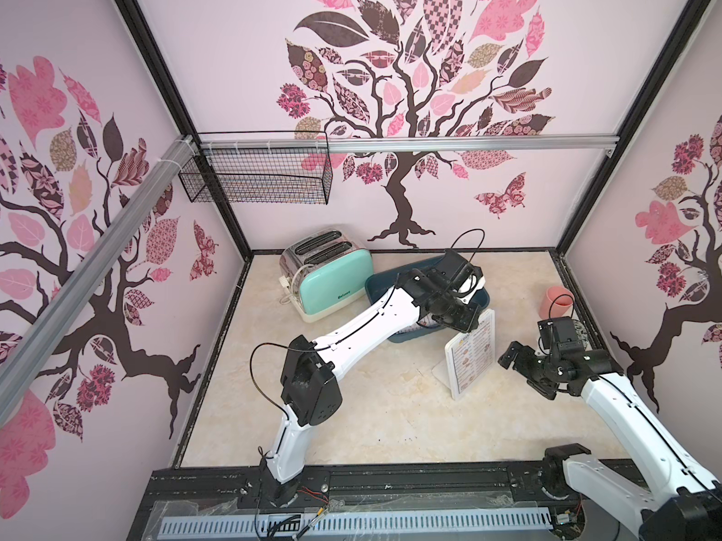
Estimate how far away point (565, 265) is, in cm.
125.6
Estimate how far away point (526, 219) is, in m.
1.210
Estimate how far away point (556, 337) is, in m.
0.642
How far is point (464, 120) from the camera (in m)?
0.923
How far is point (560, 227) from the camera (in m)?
1.234
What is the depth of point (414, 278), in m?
0.588
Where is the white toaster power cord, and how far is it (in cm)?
(289, 298), 106.4 cm
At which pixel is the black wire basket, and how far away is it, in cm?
(300, 175), 81.5 cm
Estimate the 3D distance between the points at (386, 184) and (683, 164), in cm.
76.3
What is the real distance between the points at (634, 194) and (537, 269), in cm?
39.0
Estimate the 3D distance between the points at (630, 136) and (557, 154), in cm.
18.2
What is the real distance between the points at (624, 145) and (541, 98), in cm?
28.5
